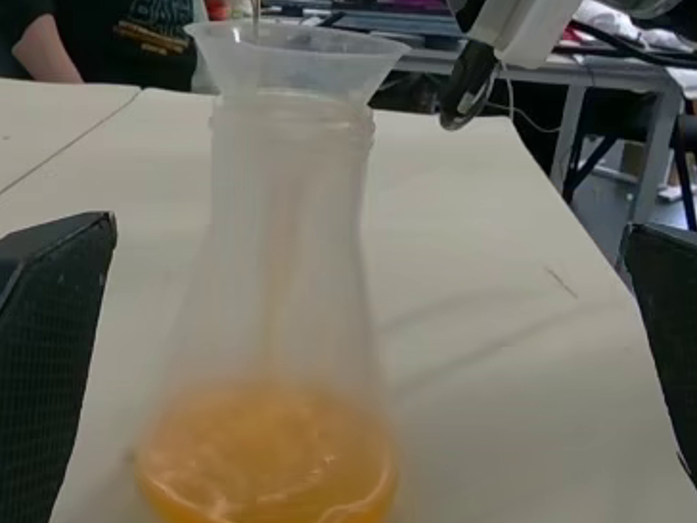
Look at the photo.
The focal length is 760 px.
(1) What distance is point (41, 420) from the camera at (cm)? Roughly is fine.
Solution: 7 cm
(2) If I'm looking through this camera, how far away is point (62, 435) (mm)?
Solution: 81 mm
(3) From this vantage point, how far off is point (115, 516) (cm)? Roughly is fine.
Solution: 24 cm
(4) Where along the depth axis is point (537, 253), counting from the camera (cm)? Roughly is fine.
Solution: 49 cm
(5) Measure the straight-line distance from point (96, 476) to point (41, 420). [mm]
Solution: 192 mm
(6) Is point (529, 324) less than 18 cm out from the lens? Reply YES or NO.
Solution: NO
